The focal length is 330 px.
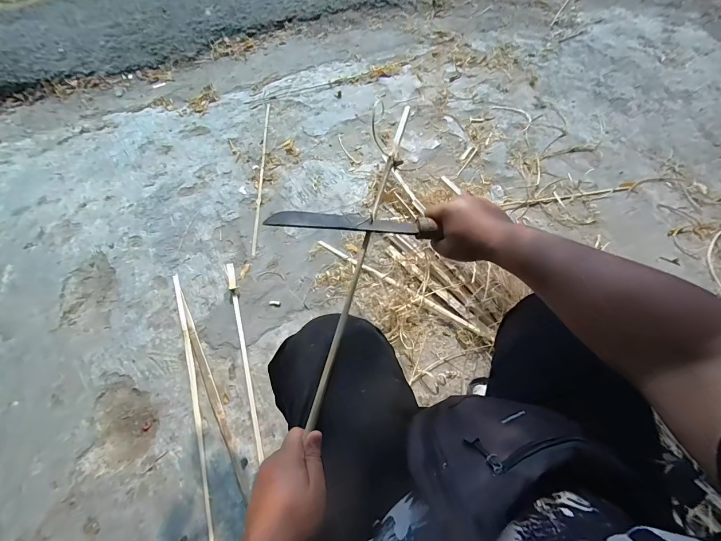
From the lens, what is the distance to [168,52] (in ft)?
5.425

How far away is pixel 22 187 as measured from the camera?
1.251m

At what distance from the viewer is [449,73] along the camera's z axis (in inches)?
58.64

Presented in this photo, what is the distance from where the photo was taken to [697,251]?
944 millimetres

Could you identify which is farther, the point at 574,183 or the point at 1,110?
the point at 1,110

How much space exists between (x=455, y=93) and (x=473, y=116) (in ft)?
0.565

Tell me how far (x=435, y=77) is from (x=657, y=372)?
1.539 metres

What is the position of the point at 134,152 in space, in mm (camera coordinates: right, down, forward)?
(-917, -478, 1340)

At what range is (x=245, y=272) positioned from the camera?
3.290 ft

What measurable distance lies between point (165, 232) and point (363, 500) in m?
1.062

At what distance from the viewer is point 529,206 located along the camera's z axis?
3.515 ft

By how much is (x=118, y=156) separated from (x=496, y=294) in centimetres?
150.1

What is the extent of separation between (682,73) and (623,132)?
1.558 feet

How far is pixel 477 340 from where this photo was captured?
839 millimetres

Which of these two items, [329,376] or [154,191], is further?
[154,191]

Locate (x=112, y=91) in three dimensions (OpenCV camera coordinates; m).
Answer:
(-1.181, -0.853, 1.574)

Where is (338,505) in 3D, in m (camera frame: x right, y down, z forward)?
(-0.025, 0.265, 0.373)

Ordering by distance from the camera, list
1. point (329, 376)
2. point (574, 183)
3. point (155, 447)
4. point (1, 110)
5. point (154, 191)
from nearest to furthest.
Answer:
point (329, 376)
point (155, 447)
point (574, 183)
point (154, 191)
point (1, 110)

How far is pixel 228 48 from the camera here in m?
1.673

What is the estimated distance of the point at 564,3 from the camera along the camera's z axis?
1704 mm

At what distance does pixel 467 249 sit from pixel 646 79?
152.7cm

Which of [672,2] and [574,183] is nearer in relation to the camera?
[574,183]

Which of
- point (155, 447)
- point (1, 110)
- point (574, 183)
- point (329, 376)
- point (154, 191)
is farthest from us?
point (1, 110)
